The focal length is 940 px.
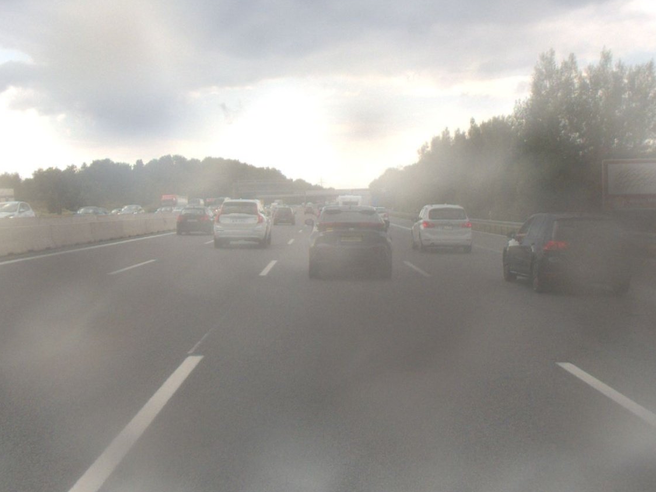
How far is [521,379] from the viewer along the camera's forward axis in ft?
27.7

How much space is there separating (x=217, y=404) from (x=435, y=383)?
1932 mm

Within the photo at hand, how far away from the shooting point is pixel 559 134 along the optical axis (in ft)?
170

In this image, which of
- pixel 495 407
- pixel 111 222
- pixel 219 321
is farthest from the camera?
pixel 111 222

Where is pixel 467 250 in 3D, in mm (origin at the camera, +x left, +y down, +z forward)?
(-4619, 156, 31274)

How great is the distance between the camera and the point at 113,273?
20844 millimetres

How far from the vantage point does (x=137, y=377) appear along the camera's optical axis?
324 inches

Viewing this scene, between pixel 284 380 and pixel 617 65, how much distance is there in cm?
4799

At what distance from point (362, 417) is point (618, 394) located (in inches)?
87.0

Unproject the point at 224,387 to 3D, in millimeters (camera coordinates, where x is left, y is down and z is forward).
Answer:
(862, 1119, 7888)

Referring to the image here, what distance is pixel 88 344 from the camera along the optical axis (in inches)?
400

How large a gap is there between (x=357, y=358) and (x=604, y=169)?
133 feet

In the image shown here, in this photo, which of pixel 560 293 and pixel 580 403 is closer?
pixel 580 403

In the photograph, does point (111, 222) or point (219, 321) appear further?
point (111, 222)

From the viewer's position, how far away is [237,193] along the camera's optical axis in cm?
3299

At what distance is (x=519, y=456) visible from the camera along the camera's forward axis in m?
5.87

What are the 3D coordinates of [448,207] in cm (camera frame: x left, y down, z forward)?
(-399, -120, 3112)

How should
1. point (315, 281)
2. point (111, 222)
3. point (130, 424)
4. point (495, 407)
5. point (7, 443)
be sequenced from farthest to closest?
point (111, 222) > point (315, 281) > point (495, 407) > point (130, 424) > point (7, 443)

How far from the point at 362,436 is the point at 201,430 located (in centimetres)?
109

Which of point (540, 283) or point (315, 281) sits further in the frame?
point (315, 281)

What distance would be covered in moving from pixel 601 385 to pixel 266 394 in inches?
113

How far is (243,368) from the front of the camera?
28.6ft

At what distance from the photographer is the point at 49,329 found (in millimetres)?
11451
